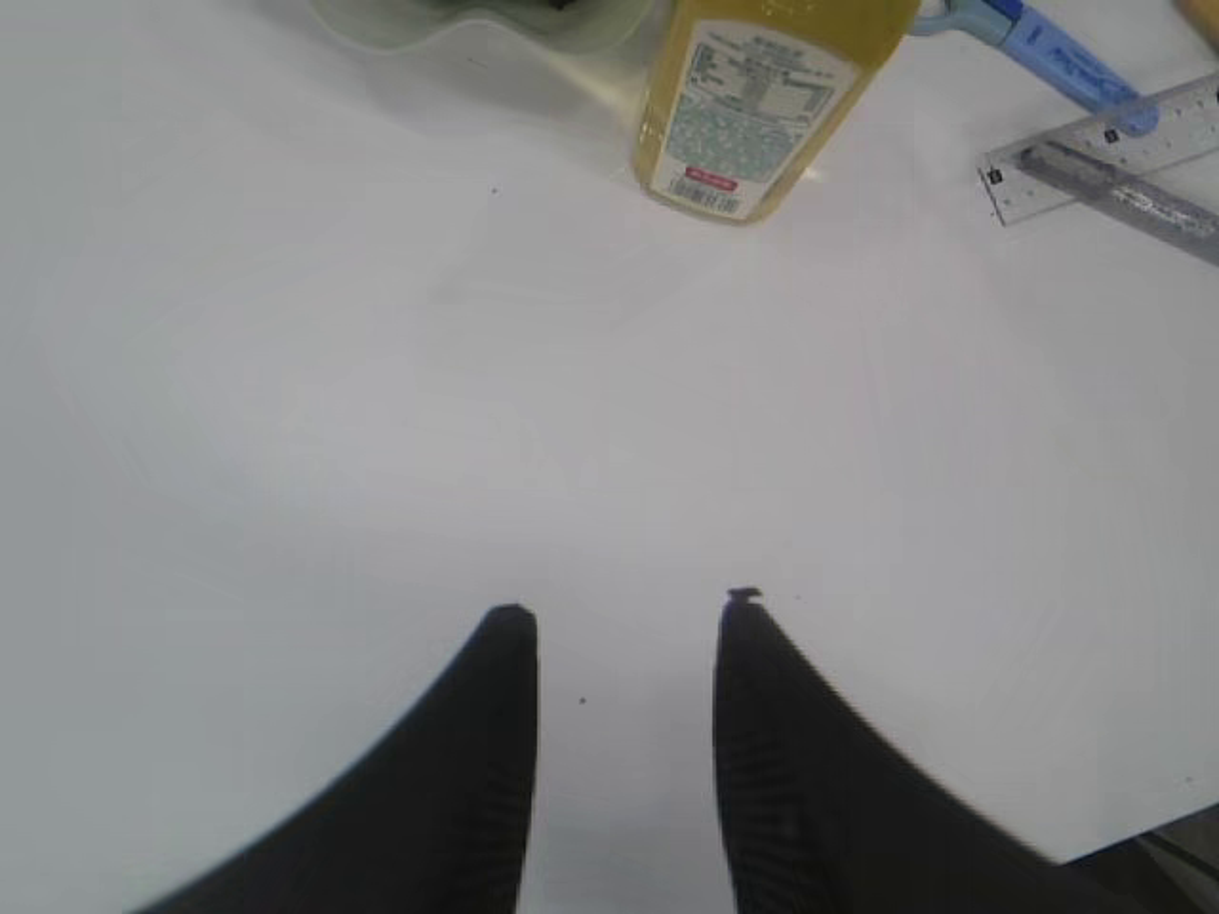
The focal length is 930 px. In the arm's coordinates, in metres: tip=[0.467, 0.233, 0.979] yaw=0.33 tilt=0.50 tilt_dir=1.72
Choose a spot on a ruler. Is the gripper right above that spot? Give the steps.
Ruler: pixel (1183, 138)
Spot straight below the gripper: (562, 589)
Error right in the picture ≈ 0.242 m
Error up in the picture ≈ 0.176 m
Picture right, in the arm's axes = (cos(yaw), sin(yaw)) = (cos(0.33), sin(0.33)) = (0.946, 0.324)
Picture up, in the arm's axes = (-sin(yaw), cos(yaw)) = (-0.324, 0.946)
Move = error right × picture right + error up × picture up = 0.242 × (0.946, 0.324) + 0.176 × (-0.324, 0.946) = (0.172, 0.245) m
New position = tip + move = (0.467, 0.233) + (0.172, 0.245) = (0.639, 0.478) m
Distance to move = √(0.172² + 0.245²) = 0.299 m
Lined up (within 0.02 m)? 0.299 ≥ 0.02, so no
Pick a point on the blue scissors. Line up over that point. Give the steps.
Blue scissors: pixel (1069, 61)
Spot straight below the gripper: (562, 589)
Error right in the picture ≈ 0.192 m
Error up in the picture ≈ 0.200 m
Picture right, in the arm's axes = (cos(yaw), sin(yaw)) = (cos(0.33), sin(0.33)) = (0.946, 0.324)
Picture up, in the arm's axes = (-sin(yaw), cos(yaw)) = (-0.324, 0.946)
Move = error right × picture right + error up × picture up = 0.192 × (0.946, 0.324) + 0.200 × (-0.324, 0.946) = (0.117, 0.251) m
New position = tip + move = (0.467, 0.233) + (0.117, 0.251) = (0.584, 0.484) m
Distance to move = √(0.117² + 0.251²) = 0.277 m
Lined up before the move (within 0.02 m)? 0.277 ≥ 0.02, so no
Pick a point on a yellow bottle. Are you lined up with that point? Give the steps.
Yellow bottle: pixel (755, 77)
Spot straight below the gripper: (562, 589)
Error right in the picture ≈ 0.045 m
Error up in the picture ≈ 0.137 m
Picture right, in the arm's axes = (cos(yaw), sin(yaw)) = (cos(0.33), sin(0.33)) = (0.946, 0.324)
Picture up, in the arm's axes = (-sin(yaw), cos(yaw)) = (-0.324, 0.946)
Move = error right × picture right + error up × picture up = 0.045 × (0.946, 0.324) + 0.137 × (-0.324, 0.946) = (-0.002, 0.144) m
New position = tip + move = (0.467, 0.233) + (-0.002, 0.144) = (0.465, 0.377) m
Distance to move = √((-0.002)² + 0.144²) = 0.144 m
Lined up (within 0.02 m)? 0.144 ≥ 0.02, so no
